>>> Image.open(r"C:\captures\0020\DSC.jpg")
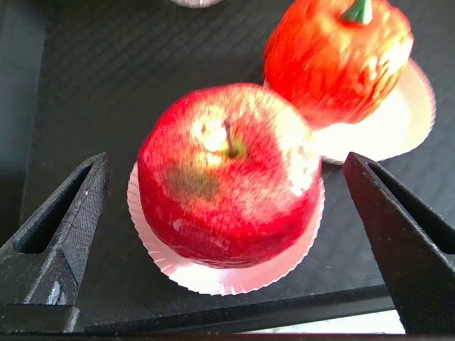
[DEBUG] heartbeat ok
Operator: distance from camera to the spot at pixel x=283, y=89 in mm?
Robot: 165
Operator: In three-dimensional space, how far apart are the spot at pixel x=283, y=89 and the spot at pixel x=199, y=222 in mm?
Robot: 100
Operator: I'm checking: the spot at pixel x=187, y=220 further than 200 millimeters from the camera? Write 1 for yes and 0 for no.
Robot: 0
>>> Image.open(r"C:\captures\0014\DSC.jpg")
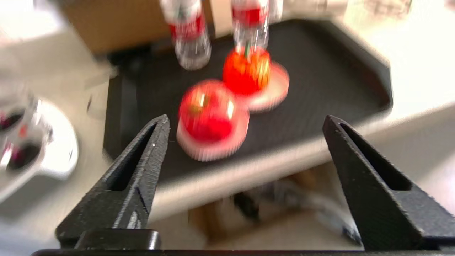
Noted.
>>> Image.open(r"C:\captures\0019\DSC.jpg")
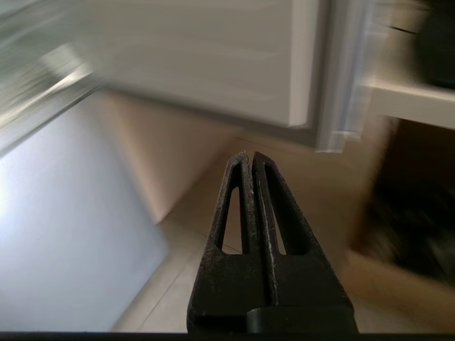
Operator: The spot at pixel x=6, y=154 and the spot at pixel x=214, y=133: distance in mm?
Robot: 998
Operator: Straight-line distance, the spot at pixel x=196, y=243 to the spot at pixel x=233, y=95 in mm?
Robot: 845
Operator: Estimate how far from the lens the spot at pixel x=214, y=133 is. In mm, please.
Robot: 1514
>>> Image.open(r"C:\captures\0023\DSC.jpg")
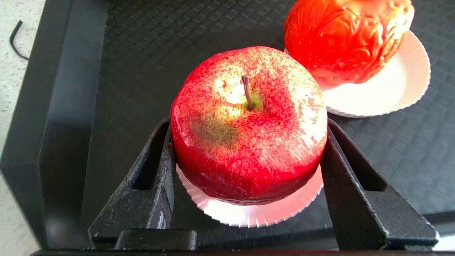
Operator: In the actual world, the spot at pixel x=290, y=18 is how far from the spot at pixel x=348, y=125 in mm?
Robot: 83
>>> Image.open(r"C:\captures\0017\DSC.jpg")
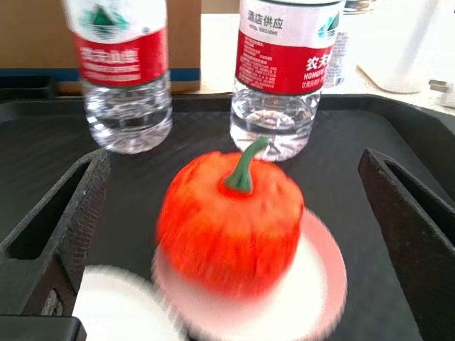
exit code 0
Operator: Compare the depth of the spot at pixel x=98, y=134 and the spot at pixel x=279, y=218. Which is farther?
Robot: spot at pixel x=98, y=134
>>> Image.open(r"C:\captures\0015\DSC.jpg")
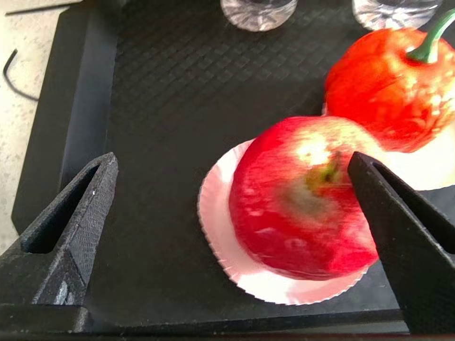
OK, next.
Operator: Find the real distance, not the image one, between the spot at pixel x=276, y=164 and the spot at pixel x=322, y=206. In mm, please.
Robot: 22
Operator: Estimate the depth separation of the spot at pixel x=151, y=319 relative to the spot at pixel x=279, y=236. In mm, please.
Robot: 56
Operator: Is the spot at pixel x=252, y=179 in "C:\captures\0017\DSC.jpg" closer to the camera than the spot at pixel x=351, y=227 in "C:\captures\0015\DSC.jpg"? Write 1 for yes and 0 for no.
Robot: 0
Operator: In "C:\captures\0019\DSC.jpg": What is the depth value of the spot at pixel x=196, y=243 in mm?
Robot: 1201
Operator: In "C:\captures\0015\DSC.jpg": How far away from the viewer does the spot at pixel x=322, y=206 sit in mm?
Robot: 110
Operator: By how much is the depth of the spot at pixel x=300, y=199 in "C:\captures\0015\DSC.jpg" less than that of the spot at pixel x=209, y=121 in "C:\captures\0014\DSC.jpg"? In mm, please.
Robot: 162
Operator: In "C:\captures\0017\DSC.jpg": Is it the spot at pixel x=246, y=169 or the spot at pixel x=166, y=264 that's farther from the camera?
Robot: spot at pixel x=166, y=264
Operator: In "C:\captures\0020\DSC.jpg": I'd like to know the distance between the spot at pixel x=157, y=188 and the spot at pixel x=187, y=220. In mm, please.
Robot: 14
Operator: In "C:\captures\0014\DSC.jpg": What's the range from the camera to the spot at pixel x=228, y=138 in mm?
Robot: 294
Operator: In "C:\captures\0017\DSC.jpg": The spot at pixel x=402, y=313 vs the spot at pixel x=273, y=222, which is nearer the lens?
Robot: spot at pixel x=273, y=222
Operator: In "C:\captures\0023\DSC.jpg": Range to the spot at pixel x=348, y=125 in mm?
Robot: 156
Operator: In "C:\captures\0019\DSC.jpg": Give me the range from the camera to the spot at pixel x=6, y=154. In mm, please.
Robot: 601
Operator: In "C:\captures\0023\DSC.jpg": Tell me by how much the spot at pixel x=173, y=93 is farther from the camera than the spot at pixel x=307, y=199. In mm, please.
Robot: 58
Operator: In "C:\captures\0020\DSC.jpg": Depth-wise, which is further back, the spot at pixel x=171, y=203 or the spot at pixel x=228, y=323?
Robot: spot at pixel x=228, y=323
